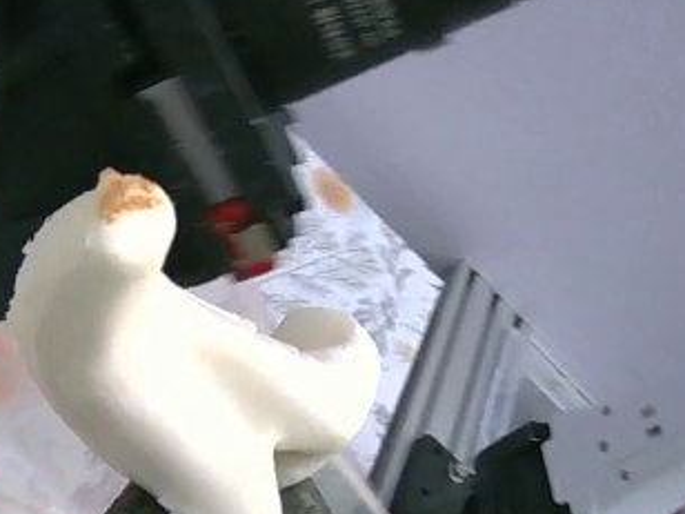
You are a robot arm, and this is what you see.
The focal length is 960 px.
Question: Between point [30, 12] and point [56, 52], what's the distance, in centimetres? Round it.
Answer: Approximately 1 centimetre.

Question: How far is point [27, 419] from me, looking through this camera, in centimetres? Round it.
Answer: Maybe 47 centimetres.

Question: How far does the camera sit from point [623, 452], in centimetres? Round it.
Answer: The camera is 47 centimetres from point [623, 452].

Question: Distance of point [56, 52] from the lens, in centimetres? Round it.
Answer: Somewhere near 19 centimetres.

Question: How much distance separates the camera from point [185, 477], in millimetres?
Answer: Depth: 106 millimetres.

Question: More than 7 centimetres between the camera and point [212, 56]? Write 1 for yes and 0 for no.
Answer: 1

